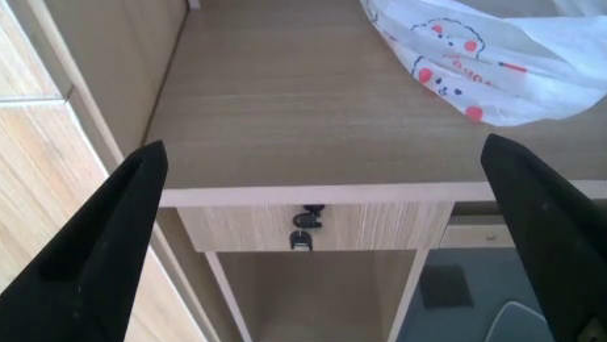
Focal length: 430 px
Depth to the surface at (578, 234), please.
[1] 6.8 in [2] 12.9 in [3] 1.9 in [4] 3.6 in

4

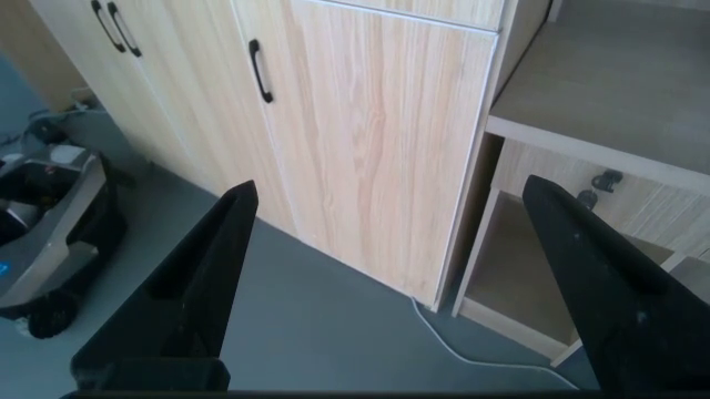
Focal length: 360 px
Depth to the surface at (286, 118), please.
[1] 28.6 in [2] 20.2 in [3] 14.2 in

1

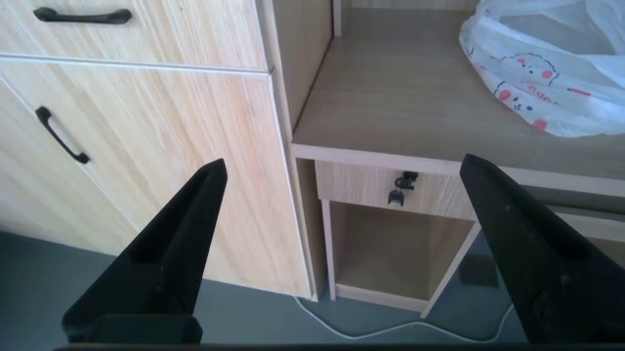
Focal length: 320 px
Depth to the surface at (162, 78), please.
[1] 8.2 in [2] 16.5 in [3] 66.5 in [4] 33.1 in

2

